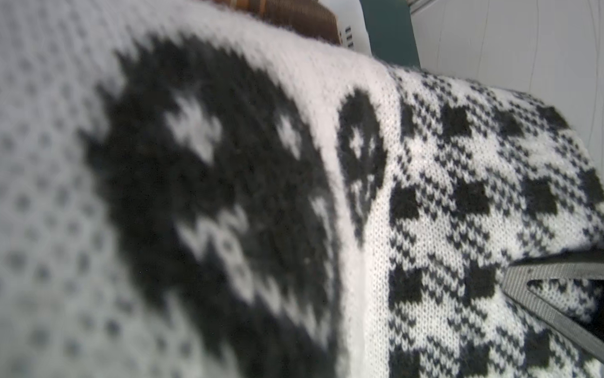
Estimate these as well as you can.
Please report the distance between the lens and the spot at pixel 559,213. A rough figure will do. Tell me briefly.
The spot at pixel 559,213 sits about 0.18 metres away.
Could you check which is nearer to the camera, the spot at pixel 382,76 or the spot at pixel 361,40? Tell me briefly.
The nearer one is the spot at pixel 382,76.
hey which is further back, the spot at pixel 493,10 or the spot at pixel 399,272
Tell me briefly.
The spot at pixel 493,10 is the farther one.
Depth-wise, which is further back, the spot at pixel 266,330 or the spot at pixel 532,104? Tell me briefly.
It's the spot at pixel 532,104.
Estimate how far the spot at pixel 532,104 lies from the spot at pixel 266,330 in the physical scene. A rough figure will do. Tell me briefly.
About 0.24 metres apart.
